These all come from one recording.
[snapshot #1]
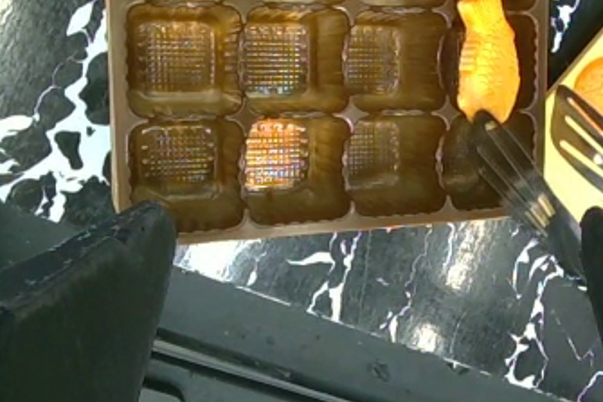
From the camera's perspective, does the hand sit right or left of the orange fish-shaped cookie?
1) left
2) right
1

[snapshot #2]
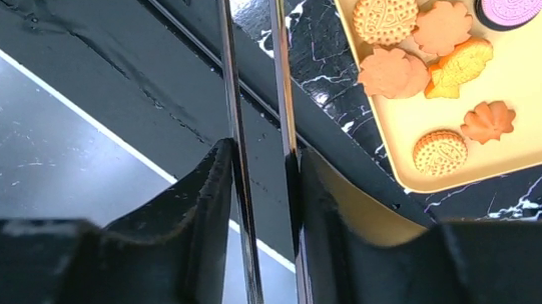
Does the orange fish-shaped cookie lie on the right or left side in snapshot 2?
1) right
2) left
1

